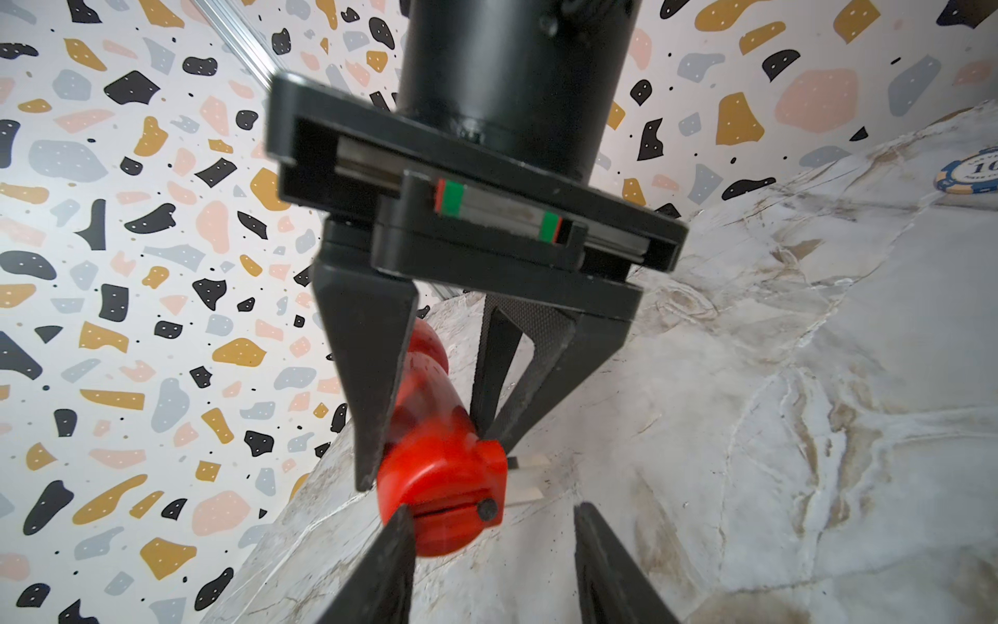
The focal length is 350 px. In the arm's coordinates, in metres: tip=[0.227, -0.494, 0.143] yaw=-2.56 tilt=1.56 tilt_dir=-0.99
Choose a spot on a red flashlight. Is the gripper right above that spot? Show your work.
Red flashlight: at (437, 470)
Spot straight below the gripper: (493, 522)
Offset right in the picture ≈ -0.006 m
Offset up in the picture ≈ 0.006 m
Picture right, in the arm's axes = (cos(yaw), sin(yaw)) = (cos(-2.56), sin(-2.56)) = (-0.836, -0.549)
Picture up, in the arm's axes = (-sin(yaw), cos(yaw)) = (0.549, -0.836)
Move = offset right × picture right + offset up × picture up = -0.006 × (-0.836, -0.549) + 0.006 × (0.549, -0.836) = (0.008, -0.002) m
New position = tip + move = (0.227, -0.494) + (0.008, -0.002) = (0.235, -0.496) m
Length of the move = √(0.008² + (-0.002)²) = 0.008 m
Lined up (within 0.02 m)? 0.008 < 0.02, so yes
